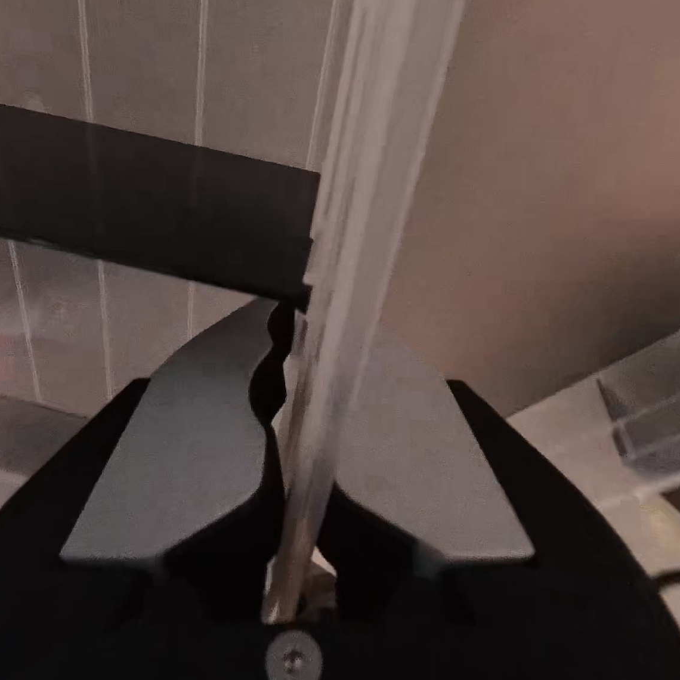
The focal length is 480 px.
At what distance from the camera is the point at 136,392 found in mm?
90

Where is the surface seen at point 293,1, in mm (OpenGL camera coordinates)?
(-12, 85, -117)

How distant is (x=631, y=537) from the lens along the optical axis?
1.135ft

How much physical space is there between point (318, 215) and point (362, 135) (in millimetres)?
67

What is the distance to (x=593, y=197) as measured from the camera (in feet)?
0.83

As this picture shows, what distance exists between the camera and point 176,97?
0.440ft

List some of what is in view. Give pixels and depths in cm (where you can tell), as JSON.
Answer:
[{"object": "upright clear acrylic panel", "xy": [398, 65]}, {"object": "black flat slab", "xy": [39, 183], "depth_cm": 10.1}]

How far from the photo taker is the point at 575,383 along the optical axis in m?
0.32

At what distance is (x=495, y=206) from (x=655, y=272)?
93 mm

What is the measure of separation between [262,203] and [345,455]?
0.07 metres

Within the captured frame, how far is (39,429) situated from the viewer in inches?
7.92

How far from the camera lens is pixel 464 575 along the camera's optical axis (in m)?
0.07

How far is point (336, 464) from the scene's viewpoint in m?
0.08

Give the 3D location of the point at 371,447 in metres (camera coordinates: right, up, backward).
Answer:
(0.005, -0.018, -0.082)
